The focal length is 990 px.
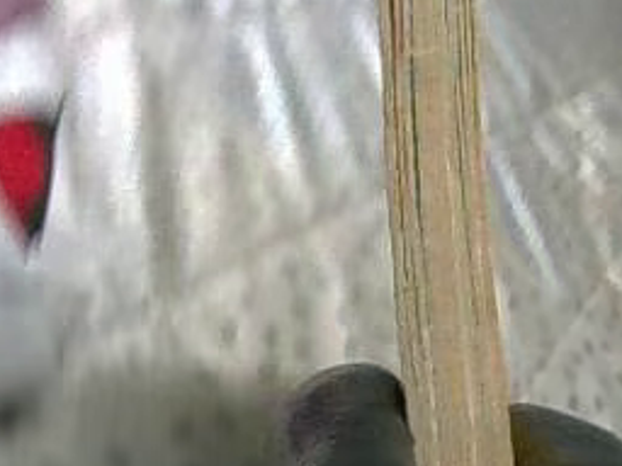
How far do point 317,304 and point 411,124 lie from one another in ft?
0.723

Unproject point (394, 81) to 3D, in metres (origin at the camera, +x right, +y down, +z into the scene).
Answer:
(0.008, -0.015, 0.098)

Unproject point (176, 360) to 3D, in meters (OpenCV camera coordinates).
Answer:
(-0.035, 0.033, 0.255)

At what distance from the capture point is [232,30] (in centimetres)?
41.1

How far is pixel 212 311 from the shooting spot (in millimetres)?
278

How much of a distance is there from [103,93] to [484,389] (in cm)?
25.7

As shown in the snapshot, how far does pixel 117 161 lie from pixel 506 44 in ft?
1.409

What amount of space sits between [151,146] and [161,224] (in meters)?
0.035

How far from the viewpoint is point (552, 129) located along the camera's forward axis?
0.613 m

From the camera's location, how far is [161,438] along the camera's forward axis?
233mm

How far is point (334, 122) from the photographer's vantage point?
0.412m

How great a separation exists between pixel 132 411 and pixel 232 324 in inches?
2.11

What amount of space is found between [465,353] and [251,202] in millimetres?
250

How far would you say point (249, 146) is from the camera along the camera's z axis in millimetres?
355

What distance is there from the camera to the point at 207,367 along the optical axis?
0.260 m

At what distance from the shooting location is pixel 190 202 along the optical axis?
0.308 metres

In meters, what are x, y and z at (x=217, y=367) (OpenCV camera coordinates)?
(-0.025, 0.036, 0.263)

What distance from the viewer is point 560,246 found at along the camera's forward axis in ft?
1.591
